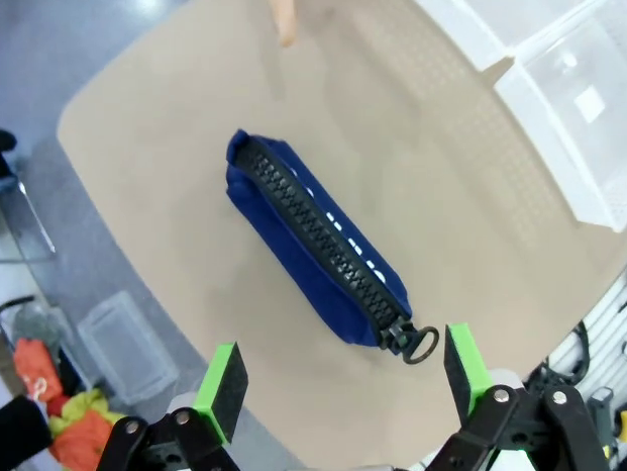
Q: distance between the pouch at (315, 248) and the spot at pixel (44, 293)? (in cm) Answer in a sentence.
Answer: The actual distance between the pouch at (315, 248) and the spot at pixel (44, 293) is close to 152.3 cm.
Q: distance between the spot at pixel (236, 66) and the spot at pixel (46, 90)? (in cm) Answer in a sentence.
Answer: The actual distance between the spot at pixel (236, 66) and the spot at pixel (46, 90) is close to 147.4 cm.
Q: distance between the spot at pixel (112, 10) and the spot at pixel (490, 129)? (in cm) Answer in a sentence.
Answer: The actual distance between the spot at pixel (112, 10) and the spot at pixel (490, 129) is close to 164.1 cm.
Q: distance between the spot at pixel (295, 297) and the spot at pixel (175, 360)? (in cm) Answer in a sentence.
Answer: The actual distance between the spot at pixel (295, 297) and the spot at pixel (175, 360) is close to 108.3 cm.
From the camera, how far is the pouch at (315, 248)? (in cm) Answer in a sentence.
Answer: From the viewpoint of this photo, the pouch at (315, 248) is 26.7 cm away.
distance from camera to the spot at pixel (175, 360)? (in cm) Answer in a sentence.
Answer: Measured from the camera, the spot at pixel (175, 360) is 124.0 cm away.
